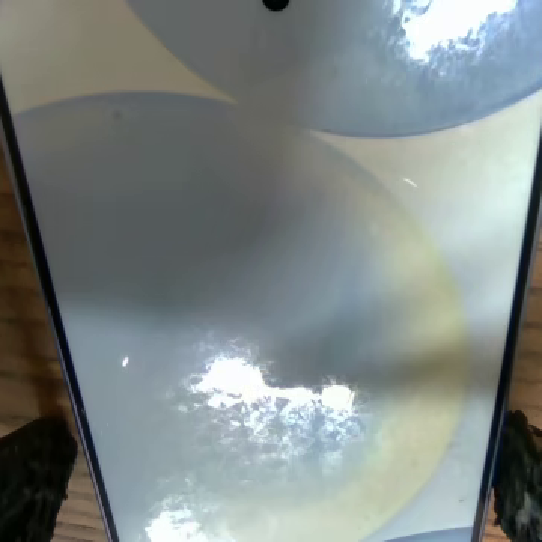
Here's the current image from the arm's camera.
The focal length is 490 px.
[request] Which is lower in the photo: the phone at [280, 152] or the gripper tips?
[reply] The gripper tips are lower in the photo.
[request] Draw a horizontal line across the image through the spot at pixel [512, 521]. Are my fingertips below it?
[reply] No.
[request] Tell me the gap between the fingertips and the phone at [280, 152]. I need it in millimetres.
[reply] Around 56 mm to the phone at [280, 152].
